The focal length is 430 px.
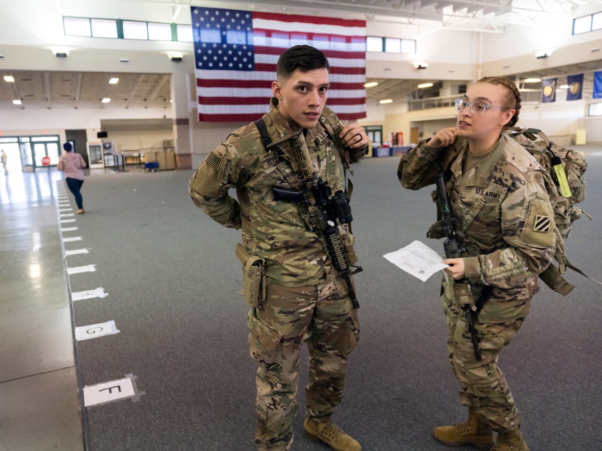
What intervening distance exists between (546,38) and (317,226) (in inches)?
1016

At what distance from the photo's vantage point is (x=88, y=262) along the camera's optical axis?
16.8 ft

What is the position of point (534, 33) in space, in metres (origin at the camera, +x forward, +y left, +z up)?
(22.48, -12.07, 9.95)

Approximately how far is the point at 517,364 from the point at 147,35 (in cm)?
2028

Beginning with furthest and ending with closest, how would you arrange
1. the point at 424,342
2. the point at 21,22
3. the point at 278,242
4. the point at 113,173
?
the point at 113,173
the point at 21,22
the point at 424,342
the point at 278,242

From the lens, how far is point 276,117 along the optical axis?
1665 mm

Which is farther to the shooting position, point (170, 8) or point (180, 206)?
point (170, 8)

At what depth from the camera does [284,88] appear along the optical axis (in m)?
1.57

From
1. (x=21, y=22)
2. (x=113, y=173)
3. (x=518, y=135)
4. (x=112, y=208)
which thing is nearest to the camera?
(x=518, y=135)

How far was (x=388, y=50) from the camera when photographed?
910 inches

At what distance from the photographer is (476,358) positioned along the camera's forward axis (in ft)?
5.66

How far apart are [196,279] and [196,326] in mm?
1126

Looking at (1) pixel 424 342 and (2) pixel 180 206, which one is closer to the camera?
(1) pixel 424 342

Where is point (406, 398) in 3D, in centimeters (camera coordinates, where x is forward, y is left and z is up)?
(236, -57, -94)

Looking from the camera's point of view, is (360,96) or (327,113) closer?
(327,113)

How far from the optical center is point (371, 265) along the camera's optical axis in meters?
4.61

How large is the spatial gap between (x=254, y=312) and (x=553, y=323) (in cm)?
246

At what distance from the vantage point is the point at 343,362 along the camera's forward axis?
191cm

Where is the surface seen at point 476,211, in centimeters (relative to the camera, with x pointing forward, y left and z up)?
(169, -68, 6)

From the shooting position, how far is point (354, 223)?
653cm

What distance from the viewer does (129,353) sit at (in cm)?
292

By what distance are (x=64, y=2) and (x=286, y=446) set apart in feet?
66.5

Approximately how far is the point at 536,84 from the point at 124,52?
86.9ft
